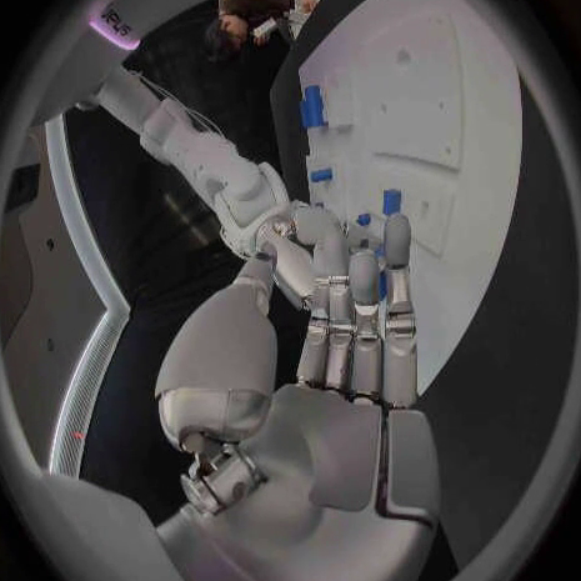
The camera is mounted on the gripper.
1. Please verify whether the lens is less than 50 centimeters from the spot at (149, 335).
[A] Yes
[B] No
B
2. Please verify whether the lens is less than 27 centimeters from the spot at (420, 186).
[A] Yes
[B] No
A
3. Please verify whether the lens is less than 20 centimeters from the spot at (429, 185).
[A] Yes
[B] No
A
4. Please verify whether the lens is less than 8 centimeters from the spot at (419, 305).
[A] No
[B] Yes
A
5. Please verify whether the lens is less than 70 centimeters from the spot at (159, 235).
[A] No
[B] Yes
A
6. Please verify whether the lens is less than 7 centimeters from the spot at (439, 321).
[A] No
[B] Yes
A
